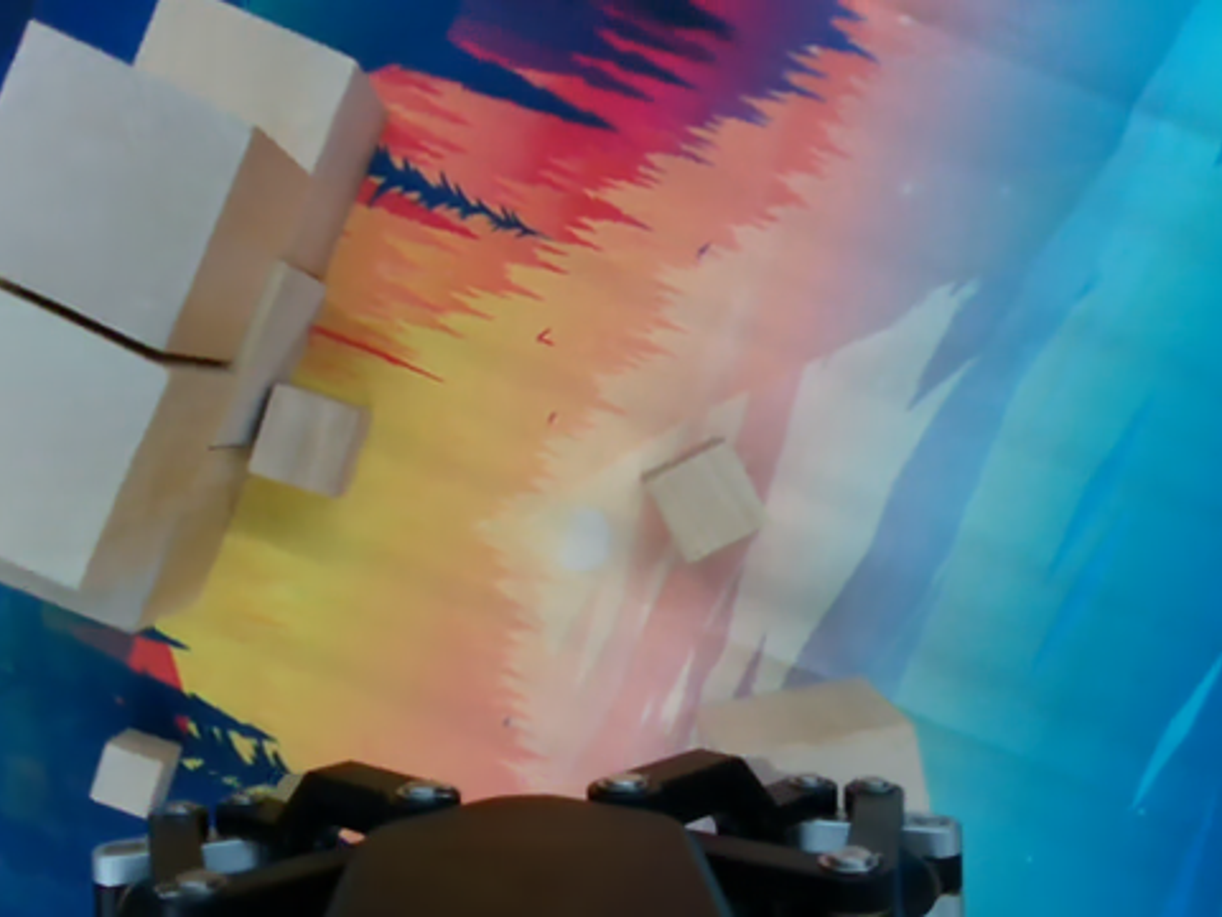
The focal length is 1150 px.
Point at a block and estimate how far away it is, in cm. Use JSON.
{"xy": [133, 194], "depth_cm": 27.5}
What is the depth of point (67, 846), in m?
0.41
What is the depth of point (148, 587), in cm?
34.1
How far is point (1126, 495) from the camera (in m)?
0.39
